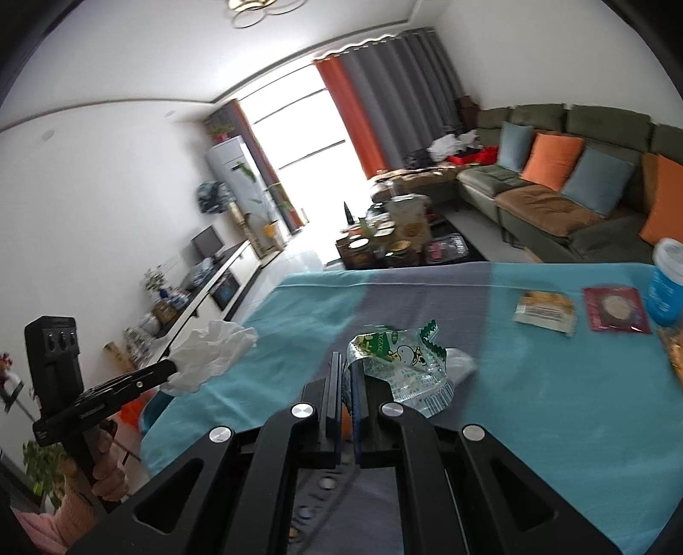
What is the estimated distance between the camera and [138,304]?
1674mm

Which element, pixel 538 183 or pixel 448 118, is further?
pixel 448 118

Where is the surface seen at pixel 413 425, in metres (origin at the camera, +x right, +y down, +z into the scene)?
(0.021, 0.038, 0.070)

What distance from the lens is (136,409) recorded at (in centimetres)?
120.4

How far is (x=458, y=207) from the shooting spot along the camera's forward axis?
2.221m

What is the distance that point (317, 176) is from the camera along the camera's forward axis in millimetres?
3717

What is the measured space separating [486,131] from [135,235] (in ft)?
11.809

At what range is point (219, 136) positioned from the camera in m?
2.914

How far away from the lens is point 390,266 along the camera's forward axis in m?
1.055

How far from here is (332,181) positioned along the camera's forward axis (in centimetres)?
374.0

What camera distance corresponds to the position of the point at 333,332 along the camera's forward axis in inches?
13.06

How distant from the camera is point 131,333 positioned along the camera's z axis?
1.457 meters

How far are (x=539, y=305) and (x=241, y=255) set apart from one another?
2.942 meters

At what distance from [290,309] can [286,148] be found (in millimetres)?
3860

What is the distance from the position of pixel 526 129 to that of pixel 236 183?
3351 millimetres

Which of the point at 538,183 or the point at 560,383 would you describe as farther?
the point at 538,183

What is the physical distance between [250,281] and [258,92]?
2910 mm

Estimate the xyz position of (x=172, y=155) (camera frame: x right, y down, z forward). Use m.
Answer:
(-2.071, -1.707, 2.346)

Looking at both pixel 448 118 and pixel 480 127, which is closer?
pixel 480 127

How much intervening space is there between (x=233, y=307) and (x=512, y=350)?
2519 millimetres

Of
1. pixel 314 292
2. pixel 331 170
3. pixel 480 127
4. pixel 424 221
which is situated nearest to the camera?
pixel 314 292

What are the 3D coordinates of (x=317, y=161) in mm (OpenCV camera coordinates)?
(-388, -2027, 3577)

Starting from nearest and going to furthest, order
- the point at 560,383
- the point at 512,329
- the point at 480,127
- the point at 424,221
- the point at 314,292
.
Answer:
the point at 560,383 < the point at 512,329 < the point at 314,292 < the point at 424,221 < the point at 480,127
